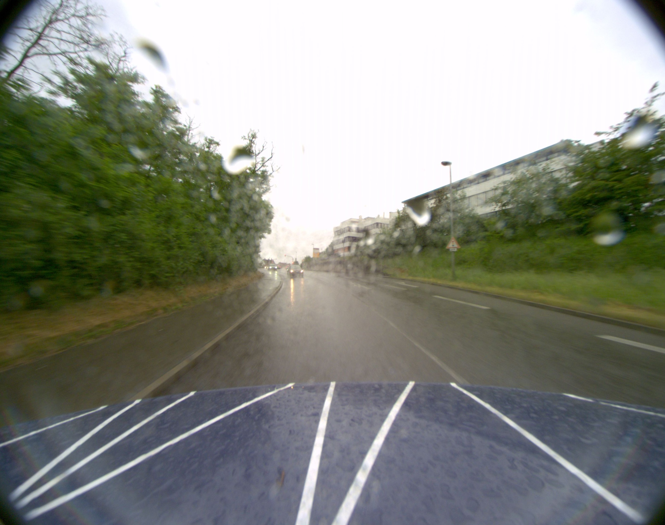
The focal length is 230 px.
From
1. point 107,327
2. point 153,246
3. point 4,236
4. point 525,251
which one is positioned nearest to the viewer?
point 4,236

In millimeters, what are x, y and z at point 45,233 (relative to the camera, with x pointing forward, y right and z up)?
(4339, -5359, 580)

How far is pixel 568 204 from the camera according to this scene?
14874 mm

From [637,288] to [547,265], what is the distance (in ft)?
23.8

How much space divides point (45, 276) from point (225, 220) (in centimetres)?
1374

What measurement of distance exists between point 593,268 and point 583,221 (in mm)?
5014

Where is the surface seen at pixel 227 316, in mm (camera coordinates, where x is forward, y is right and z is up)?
(7180, -3269, -1579)

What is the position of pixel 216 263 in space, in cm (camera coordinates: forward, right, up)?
(1177, -590, 6)

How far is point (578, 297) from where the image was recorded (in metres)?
7.21

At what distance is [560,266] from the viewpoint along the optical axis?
12.7 metres

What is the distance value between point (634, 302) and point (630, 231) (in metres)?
11.0

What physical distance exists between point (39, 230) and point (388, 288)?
13.7 metres

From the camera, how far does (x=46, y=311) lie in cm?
449

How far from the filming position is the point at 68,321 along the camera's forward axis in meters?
4.73

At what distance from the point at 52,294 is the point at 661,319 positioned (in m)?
12.7

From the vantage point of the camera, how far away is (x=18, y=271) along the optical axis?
158 inches

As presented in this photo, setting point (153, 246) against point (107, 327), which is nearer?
point (107, 327)

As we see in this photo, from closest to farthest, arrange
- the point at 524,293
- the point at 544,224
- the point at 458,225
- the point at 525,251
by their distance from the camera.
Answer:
1. the point at 524,293
2. the point at 525,251
3. the point at 544,224
4. the point at 458,225

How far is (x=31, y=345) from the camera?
384 centimetres

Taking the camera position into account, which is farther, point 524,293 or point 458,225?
point 458,225

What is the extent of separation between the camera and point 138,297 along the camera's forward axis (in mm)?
6894

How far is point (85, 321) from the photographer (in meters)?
4.97

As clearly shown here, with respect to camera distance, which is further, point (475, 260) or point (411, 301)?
point (475, 260)
